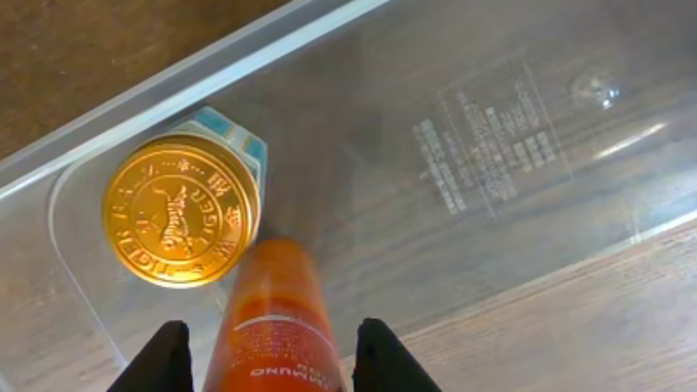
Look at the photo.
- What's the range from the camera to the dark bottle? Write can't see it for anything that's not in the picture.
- can't see it
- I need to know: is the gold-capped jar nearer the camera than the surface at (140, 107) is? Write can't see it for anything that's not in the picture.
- Yes
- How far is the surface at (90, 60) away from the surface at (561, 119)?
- Roughly 15.9 cm
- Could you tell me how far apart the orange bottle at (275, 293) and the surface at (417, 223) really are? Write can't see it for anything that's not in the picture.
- Roughly 9.1 cm
